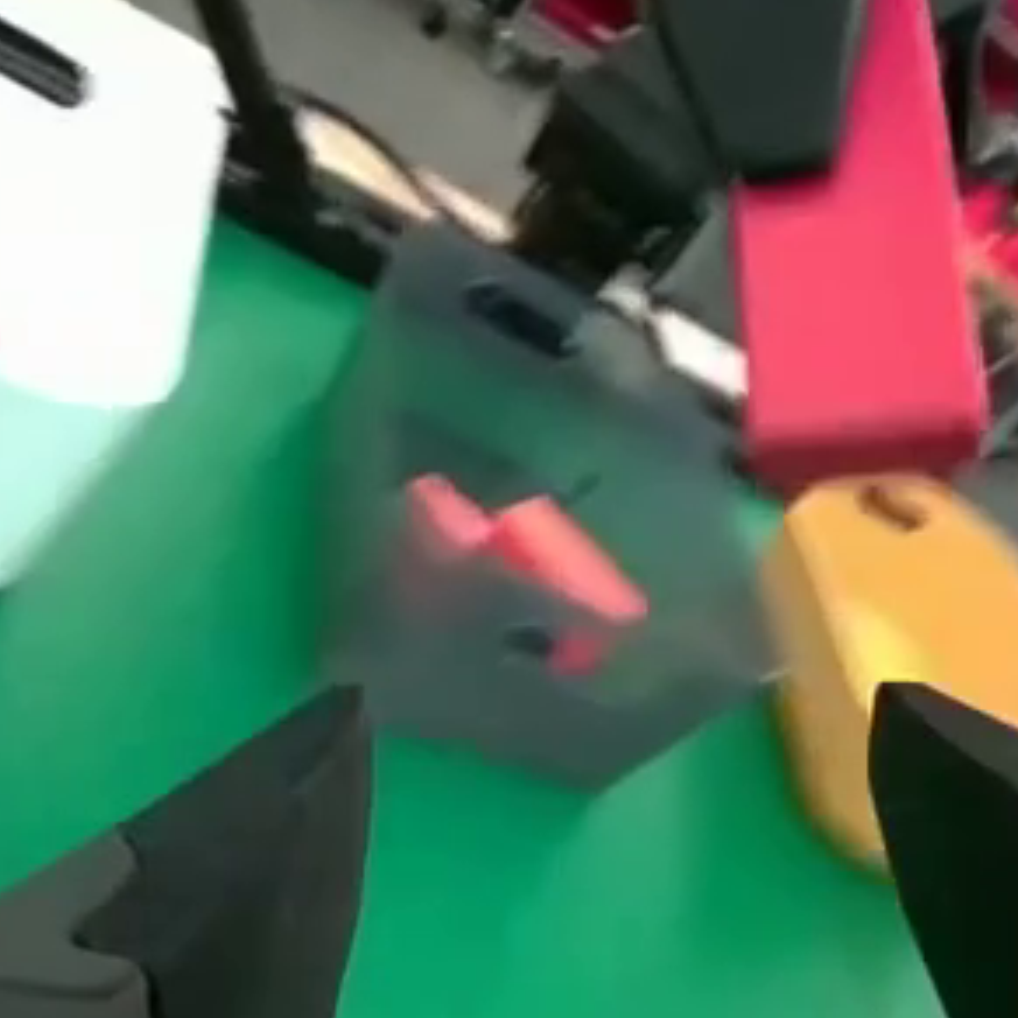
Do you know how wide the grey bin is?

145 millimetres.

Say the depth of the grey bin.

476 millimetres.

